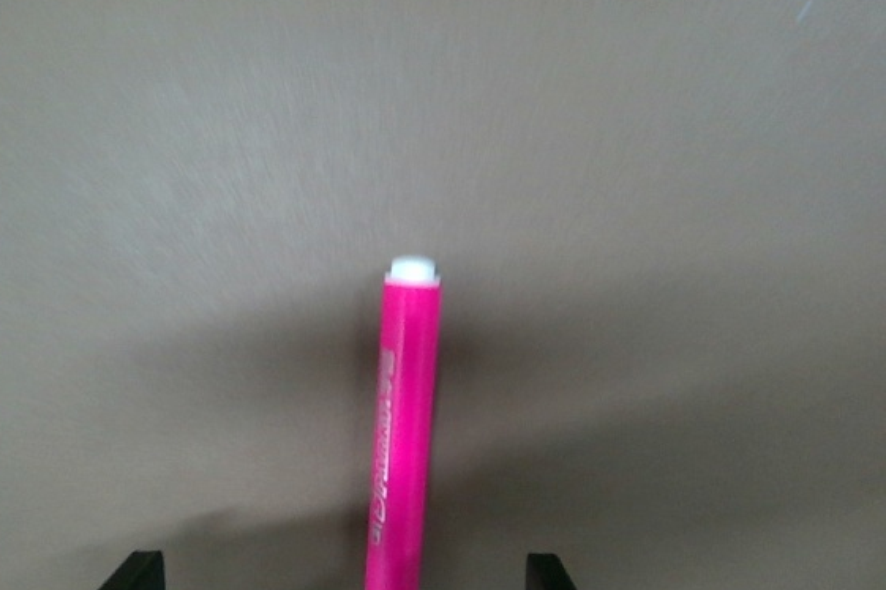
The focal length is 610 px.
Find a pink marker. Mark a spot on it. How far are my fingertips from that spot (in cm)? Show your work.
Where the fingertips would meet: at (347, 567), depth ≈ 16.4 cm
Pink marker: at (409, 306), depth ≈ 15.4 cm
Ahead = object depth - fingertip depth = 15.4 - 16.4 = -1.0 cm
Right of the fingertips ≈ 1.6 cm
Down from the fingertips ≈ -7.0 cm
Straight-line distance = √(ahead² + right² + down²) = √((-1.0)² + 1.6² + (-7.0)²) = 7.2 cm
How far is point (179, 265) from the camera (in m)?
0.16
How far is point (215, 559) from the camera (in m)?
0.18
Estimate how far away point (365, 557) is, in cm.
17.7
